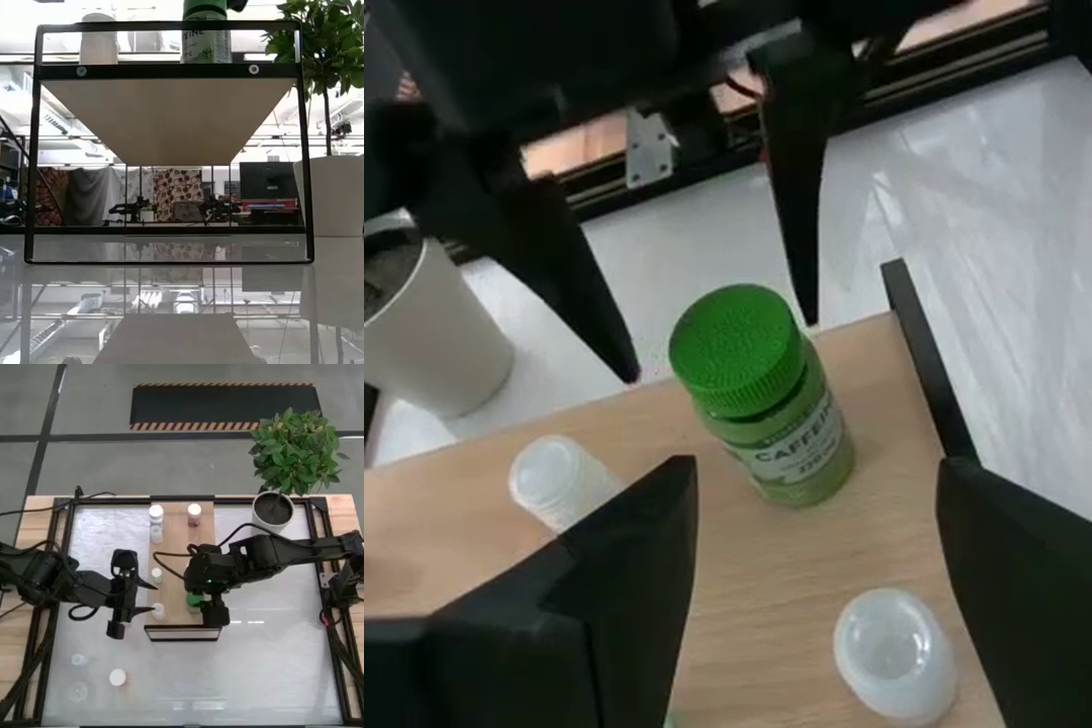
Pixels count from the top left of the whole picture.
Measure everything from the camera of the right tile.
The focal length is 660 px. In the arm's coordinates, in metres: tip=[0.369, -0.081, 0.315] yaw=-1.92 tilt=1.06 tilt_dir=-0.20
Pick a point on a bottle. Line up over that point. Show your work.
Bottle: at (765, 395)
Spot straight below the gripper: (898, 667)
Error right in the picture ≈ -0.028 m
Error up in the picture ≈ 0.075 m
Picture right, in the arm's axes = (cos(yaw), sin(yaw)) = (cos(-1.92), sin(-1.92)) = (-0.342, -0.940)
Picture up, in the arm's axes = (-sin(yaw), cos(yaw)) = (0.940, -0.342)
Move = error right × picture right + error up × picture up = -0.028 × (-0.342, -0.940) + 0.075 × (0.940, -0.342) = (0.080, 0.001) m
Target = tip + move = (0.369, -0.081) + (0.080, 0.001) = (0.449, -0.080) m
Length of the move = √(0.080² + 0.001²) = 0.080 m
Already lined up (within 0.02 m)? 0.080 ≥ 0.02, so no
